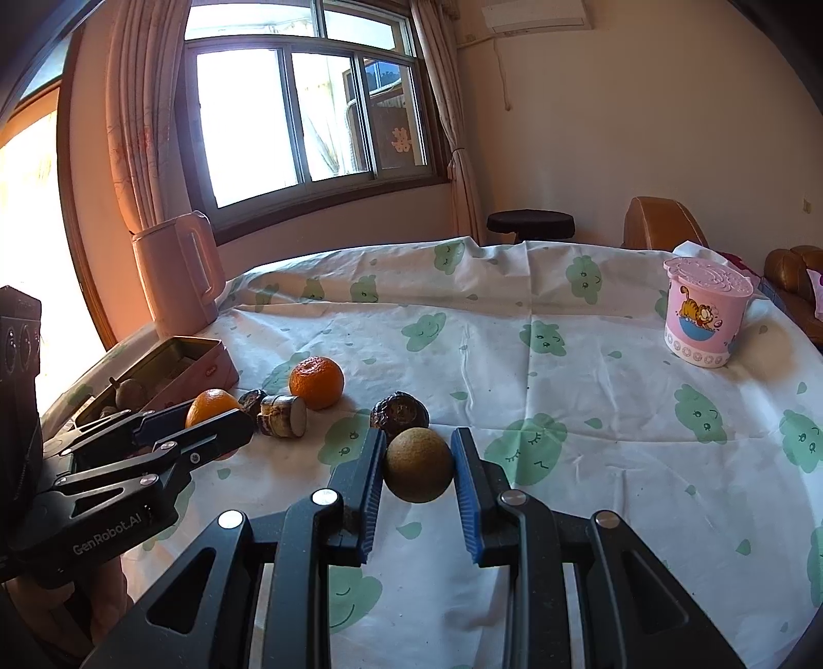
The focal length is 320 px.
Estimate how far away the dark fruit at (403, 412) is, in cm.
21.7
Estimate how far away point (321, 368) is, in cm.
24.6
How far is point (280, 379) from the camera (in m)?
0.30
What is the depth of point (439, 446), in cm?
10.6
